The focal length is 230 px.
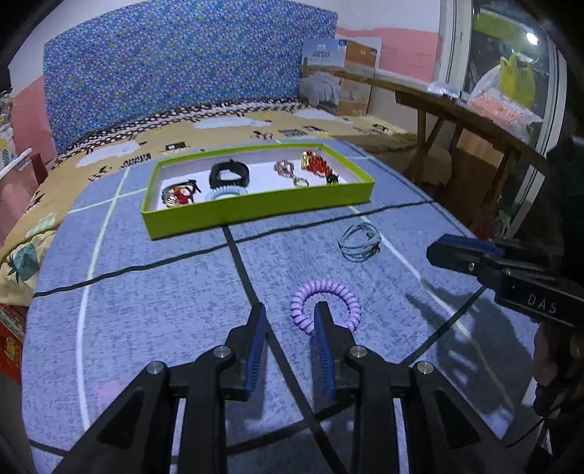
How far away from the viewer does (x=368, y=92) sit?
44.50 inches

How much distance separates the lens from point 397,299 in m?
0.18

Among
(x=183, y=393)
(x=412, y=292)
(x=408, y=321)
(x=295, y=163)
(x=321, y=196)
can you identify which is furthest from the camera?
(x=295, y=163)

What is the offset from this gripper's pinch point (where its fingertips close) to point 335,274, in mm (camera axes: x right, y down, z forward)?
(41, -15, 62)

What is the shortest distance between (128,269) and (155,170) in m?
0.16

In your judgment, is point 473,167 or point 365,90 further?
point 365,90

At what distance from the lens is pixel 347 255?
0.21 m

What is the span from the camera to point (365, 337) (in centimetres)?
15.0

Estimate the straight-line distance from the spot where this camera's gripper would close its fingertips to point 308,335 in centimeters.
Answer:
3.3

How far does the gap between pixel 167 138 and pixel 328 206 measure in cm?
76.3

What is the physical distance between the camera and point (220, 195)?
0.27 metres

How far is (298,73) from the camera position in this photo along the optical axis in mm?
1198

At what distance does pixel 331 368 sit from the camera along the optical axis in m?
0.07

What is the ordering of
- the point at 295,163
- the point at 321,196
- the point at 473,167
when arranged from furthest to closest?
the point at 473,167 > the point at 295,163 > the point at 321,196

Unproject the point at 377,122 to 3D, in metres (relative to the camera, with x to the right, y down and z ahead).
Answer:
(0.534, -0.772, 1.112)

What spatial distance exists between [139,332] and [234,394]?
115 millimetres

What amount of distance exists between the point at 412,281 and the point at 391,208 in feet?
0.42

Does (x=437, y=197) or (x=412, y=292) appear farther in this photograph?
(x=437, y=197)

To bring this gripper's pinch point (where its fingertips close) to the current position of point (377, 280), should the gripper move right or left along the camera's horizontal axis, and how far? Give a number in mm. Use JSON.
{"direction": "right", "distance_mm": 80}

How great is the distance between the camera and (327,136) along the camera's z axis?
74.5 cm

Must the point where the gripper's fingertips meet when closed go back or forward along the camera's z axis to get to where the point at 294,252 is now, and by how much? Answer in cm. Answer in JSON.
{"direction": "forward", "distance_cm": 7.5}

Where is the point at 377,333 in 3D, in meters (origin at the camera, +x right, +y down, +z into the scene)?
(0.067, 0.062, 0.152)

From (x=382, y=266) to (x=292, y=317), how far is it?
10.5 centimetres

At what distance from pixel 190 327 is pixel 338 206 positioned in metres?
0.21

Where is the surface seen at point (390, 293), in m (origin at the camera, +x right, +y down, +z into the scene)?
(0.089, 0.038, 0.181)

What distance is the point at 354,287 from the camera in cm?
18.4

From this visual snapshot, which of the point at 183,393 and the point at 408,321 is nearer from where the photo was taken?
the point at 183,393
